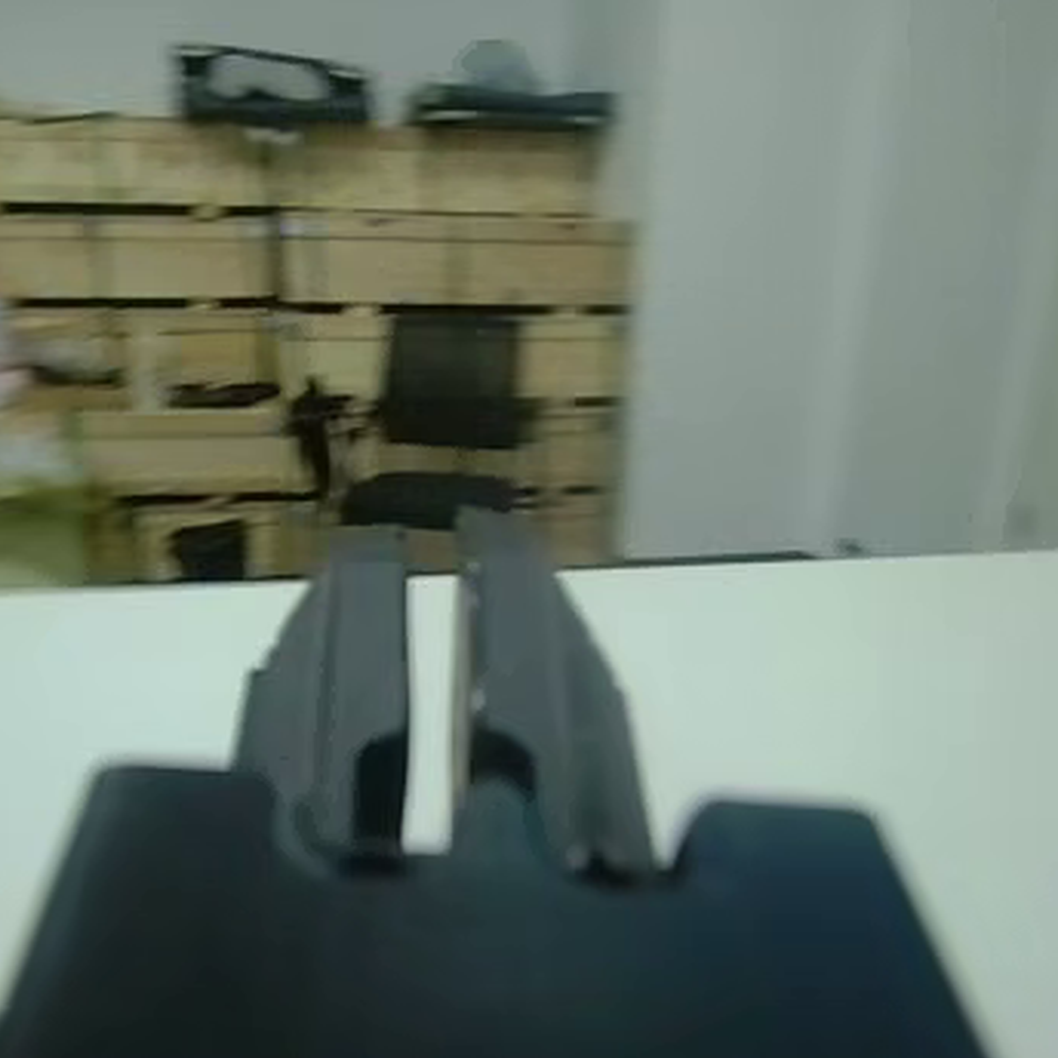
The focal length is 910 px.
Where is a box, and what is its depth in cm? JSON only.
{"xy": [152, 256], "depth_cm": 251.4}
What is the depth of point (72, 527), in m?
2.170
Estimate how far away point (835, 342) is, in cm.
243.4
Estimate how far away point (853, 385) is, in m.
2.470
